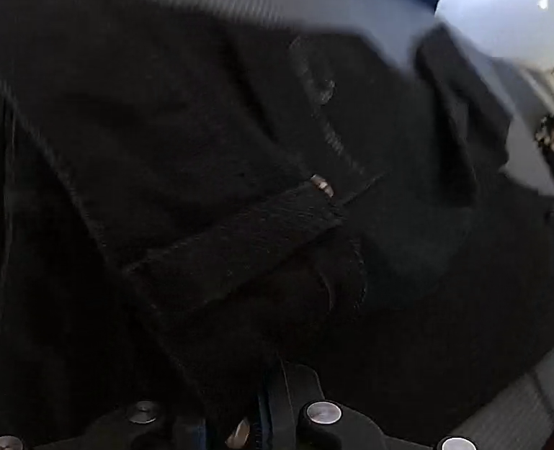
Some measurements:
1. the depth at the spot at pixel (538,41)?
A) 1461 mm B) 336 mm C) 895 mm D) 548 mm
C
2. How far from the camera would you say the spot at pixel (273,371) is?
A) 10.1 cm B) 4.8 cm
A
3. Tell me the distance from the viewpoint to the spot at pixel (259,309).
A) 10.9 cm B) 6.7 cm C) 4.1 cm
A
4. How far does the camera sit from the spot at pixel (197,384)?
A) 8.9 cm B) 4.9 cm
A
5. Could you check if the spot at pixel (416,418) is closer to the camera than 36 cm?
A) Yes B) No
A
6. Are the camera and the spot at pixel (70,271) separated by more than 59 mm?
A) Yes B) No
A
